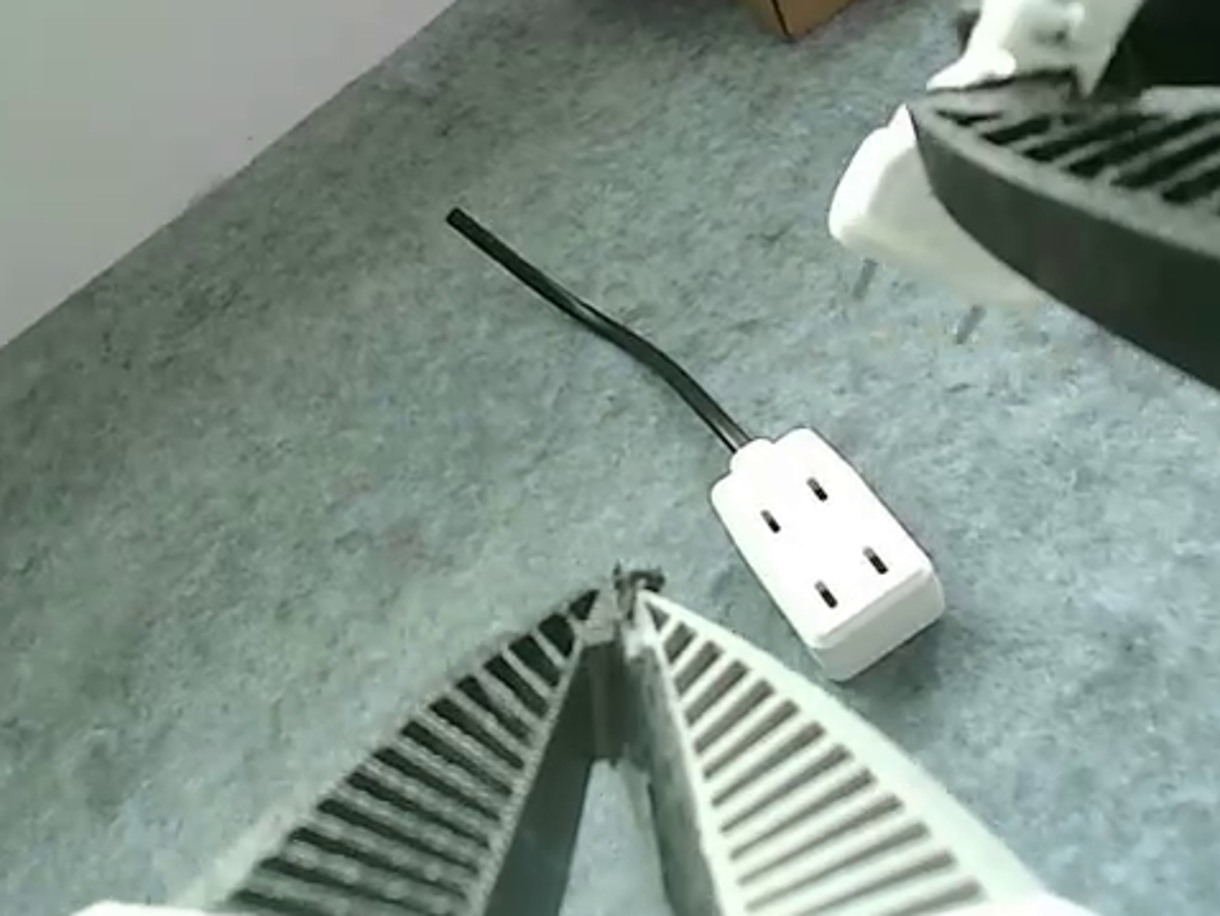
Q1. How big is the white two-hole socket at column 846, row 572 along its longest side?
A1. about 5.6 centimeters

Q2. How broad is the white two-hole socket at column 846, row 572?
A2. about 2.9 centimeters

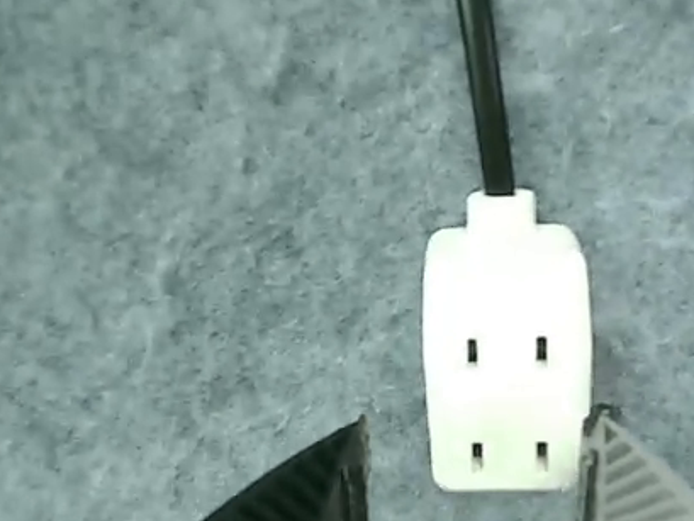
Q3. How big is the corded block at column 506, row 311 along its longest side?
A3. about 5.1 centimeters

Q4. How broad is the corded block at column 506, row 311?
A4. about 2.8 centimeters

